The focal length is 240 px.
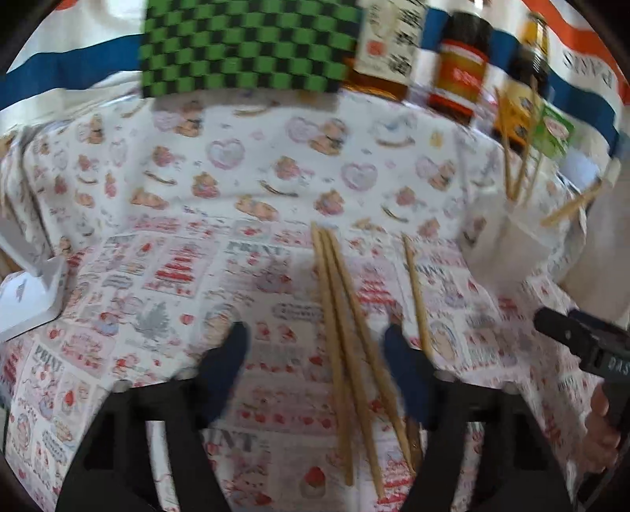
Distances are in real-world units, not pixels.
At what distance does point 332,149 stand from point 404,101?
101mm

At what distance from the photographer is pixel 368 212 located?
0.845ft

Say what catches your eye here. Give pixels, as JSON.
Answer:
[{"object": "white box", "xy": [28, 299]}]

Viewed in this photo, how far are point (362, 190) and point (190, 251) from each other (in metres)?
0.18

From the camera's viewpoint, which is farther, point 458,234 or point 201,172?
point 458,234

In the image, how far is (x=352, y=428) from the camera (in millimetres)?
117

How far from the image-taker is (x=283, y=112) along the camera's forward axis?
0.581 feet

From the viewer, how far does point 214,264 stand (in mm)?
200

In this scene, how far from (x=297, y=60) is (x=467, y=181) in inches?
8.59

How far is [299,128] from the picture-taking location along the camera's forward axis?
0.19 metres

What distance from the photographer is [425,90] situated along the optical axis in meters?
0.21

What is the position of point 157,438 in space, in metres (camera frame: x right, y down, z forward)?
(-0.091, 0.102, 0.090)

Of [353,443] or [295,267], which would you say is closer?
[353,443]

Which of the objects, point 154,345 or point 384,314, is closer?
point 154,345

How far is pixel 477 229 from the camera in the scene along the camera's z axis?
0.27 m

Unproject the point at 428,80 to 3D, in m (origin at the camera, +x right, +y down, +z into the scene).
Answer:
(0.134, -0.214, 0.198)

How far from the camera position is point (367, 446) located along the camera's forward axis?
109 mm

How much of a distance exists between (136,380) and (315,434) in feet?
0.39
